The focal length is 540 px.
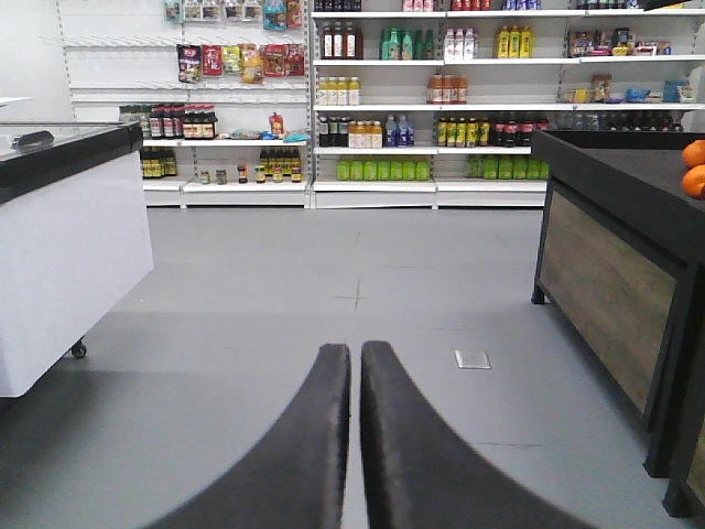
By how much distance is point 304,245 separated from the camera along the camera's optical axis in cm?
319.8

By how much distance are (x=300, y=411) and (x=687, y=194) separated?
4.608ft

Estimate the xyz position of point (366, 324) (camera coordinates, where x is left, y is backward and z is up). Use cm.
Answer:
(-6.7, -223.2, -32.0)

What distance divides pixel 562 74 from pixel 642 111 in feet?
1.99

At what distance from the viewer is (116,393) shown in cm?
178.3

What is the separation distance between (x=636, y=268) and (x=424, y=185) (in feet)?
8.26

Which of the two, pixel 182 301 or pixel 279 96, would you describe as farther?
pixel 279 96

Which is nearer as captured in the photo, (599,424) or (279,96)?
(599,424)

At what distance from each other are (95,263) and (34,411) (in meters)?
0.55

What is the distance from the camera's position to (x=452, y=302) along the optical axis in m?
2.43

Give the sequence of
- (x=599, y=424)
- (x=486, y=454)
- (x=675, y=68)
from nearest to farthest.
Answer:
(x=486, y=454) < (x=599, y=424) < (x=675, y=68)

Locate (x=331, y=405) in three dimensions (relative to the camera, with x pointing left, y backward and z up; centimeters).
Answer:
(0.3, -8.9, -2.6)

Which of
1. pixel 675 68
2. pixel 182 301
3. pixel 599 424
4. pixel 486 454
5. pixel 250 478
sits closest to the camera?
pixel 250 478

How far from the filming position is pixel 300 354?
6.585 ft

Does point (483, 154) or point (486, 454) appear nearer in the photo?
point (486, 454)

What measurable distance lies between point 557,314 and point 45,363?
188.1 centimetres

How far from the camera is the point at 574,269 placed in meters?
1.94

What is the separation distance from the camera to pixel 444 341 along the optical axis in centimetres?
209.9

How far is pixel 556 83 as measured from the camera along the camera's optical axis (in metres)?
3.97

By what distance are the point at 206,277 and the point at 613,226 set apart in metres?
1.88

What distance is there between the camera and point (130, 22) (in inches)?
156.12

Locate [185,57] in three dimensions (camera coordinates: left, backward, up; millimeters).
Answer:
(1188, -3973, 1369)

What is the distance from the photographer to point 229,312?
7.715 feet
